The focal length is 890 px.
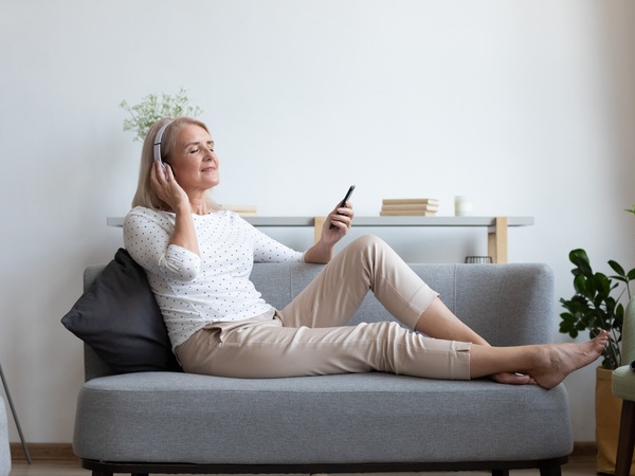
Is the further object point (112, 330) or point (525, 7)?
point (525, 7)

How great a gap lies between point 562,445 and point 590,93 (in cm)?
190

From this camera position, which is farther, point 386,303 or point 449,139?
point 449,139

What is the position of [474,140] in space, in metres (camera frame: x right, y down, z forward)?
(0.66, -0.41, 3.75)

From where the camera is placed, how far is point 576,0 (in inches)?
148

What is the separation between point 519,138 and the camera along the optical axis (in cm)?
375

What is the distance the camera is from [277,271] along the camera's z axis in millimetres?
2997

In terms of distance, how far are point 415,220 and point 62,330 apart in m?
1.55

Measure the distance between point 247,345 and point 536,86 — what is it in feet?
6.31

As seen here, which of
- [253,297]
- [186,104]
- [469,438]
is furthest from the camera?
[186,104]

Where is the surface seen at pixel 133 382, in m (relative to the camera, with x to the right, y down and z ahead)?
(-0.49, 0.38, 2.37)

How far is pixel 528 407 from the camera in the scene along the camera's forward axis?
2310 millimetres

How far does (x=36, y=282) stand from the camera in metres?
3.74

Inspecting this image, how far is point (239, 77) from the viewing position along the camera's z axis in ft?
12.3

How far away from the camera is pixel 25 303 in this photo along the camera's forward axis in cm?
374

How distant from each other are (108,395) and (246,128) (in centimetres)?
168

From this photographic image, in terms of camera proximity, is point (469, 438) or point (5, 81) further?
point (5, 81)

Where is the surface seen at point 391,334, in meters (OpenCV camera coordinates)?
(0.20, 0.27, 2.46)

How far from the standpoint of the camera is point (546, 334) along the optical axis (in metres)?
2.72

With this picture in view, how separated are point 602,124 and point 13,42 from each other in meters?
2.50

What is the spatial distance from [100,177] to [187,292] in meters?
1.24

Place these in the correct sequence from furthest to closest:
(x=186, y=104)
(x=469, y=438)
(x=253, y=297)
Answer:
(x=186, y=104), (x=253, y=297), (x=469, y=438)

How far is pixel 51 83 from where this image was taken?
375 cm
